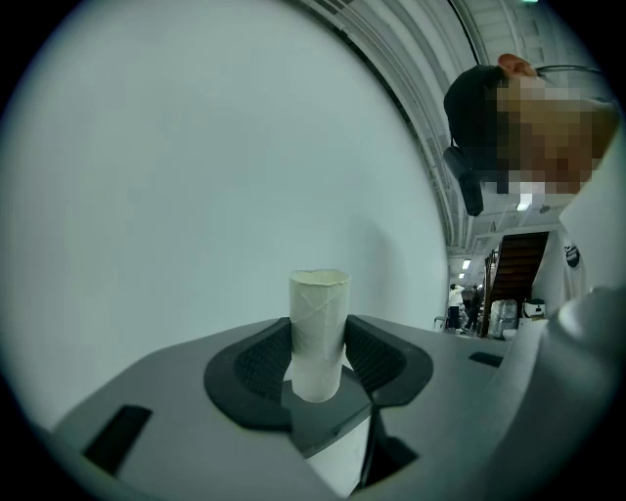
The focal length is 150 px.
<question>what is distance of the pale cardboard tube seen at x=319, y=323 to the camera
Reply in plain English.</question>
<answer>Maybe 8.4 centimeters.</answer>
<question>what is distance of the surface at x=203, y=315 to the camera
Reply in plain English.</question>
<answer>Maybe 10.5 centimeters.</answer>
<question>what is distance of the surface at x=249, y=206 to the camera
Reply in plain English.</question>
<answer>Maybe 13.6 centimeters.</answer>
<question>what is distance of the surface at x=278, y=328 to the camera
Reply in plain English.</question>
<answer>Maybe 7.9 centimeters.</answer>
